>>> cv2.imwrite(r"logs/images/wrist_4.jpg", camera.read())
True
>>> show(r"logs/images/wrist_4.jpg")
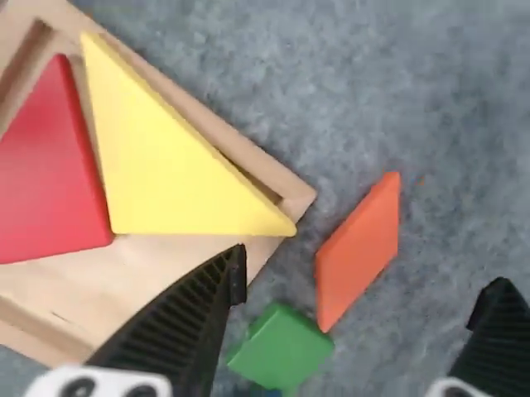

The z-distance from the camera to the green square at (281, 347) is 167 mm.
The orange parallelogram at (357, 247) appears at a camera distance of 157 mm.
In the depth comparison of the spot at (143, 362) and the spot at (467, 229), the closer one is the spot at (143, 362).
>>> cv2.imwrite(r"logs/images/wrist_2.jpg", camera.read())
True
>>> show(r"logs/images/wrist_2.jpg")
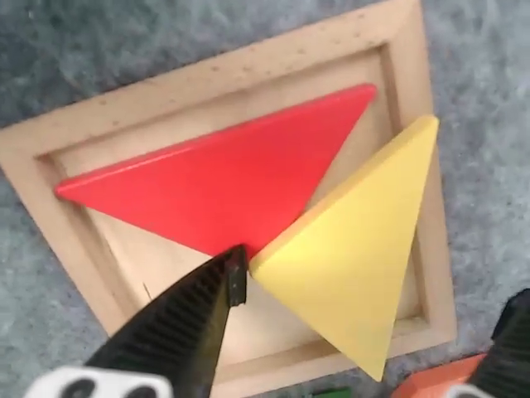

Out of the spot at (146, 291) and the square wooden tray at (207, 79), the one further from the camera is the spot at (146, 291).
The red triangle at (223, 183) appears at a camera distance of 118 mm.
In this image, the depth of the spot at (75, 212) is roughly 121 mm.
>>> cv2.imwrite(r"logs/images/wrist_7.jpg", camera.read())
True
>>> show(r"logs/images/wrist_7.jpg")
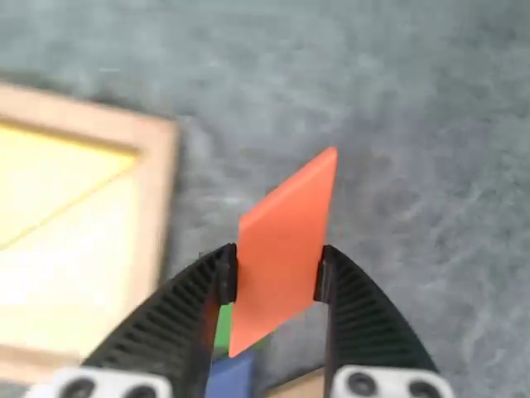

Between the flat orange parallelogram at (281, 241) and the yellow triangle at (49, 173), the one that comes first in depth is the flat orange parallelogram.
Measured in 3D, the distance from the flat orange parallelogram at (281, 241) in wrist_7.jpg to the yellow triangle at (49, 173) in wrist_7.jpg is 89 mm.
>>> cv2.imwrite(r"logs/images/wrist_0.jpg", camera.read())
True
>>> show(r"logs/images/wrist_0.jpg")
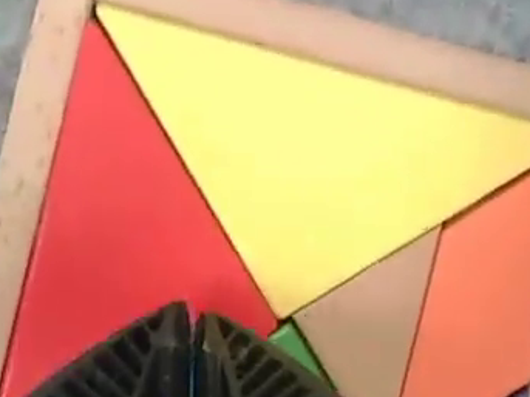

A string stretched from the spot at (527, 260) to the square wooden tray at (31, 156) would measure 101 mm.
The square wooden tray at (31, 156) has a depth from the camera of 136 mm.
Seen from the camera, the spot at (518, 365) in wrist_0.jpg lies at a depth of 144 mm.
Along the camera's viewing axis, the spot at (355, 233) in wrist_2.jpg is 118 mm out.
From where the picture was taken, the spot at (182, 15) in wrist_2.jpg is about 105 mm away.
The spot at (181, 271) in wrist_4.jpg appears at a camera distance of 158 mm.
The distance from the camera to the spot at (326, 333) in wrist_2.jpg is 131 mm.
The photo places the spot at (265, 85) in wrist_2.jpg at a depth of 109 mm.
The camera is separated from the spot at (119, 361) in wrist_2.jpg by 78 mm.
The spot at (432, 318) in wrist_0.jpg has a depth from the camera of 142 mm.
